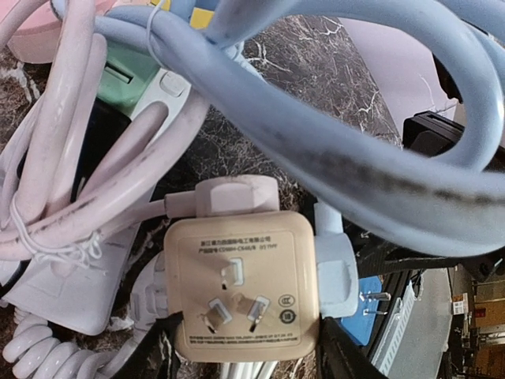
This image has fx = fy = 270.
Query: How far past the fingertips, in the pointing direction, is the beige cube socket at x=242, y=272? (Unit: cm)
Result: Approx. 1.0 cm.
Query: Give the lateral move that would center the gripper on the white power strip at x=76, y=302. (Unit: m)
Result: It's 0.077 m left.
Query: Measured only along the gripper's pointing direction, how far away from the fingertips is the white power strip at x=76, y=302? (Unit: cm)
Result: 0.5 cm more.
